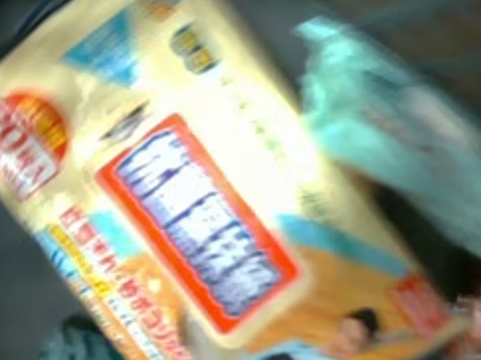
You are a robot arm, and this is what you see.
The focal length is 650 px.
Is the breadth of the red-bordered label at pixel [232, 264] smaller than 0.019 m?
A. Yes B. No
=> B.
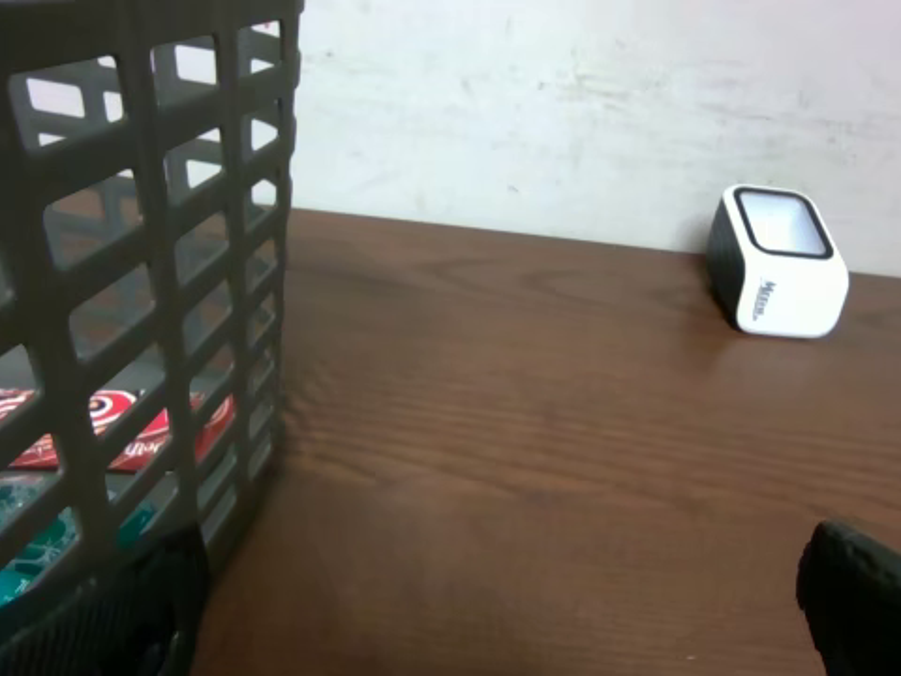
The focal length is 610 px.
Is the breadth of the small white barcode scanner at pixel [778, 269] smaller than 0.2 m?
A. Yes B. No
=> A.
